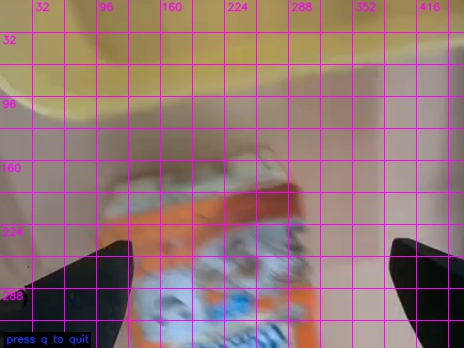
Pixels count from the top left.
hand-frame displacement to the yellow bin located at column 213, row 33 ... 0.019 m to the left / 0.062 m up / 0.067 m forward
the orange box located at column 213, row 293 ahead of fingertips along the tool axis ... 0.026 m
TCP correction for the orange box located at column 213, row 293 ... 0.018 m to the left / 0.029 m down
